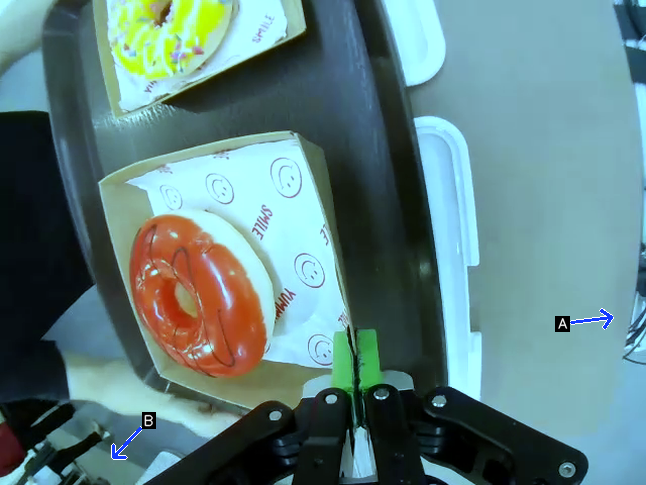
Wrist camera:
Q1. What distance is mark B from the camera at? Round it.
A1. About 304cm.

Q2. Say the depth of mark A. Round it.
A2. Maybe 40cm.

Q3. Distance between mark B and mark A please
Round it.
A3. They're about 433cm apart.

